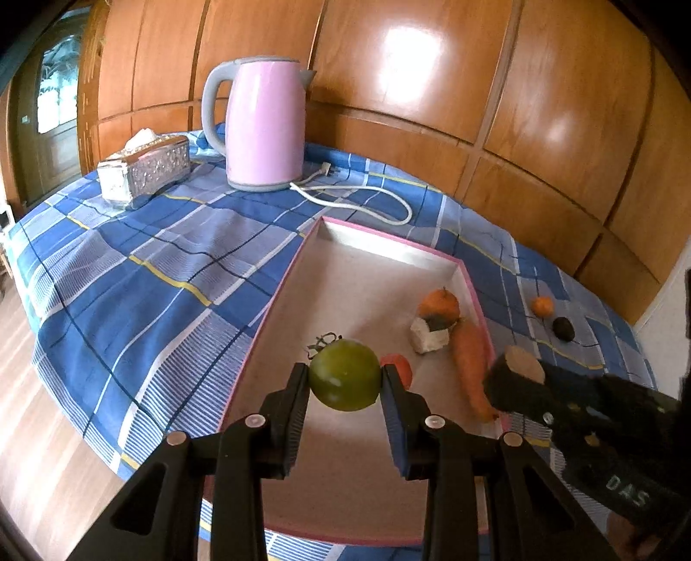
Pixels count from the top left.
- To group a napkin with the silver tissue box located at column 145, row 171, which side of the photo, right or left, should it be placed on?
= left
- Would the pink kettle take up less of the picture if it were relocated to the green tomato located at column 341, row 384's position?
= no
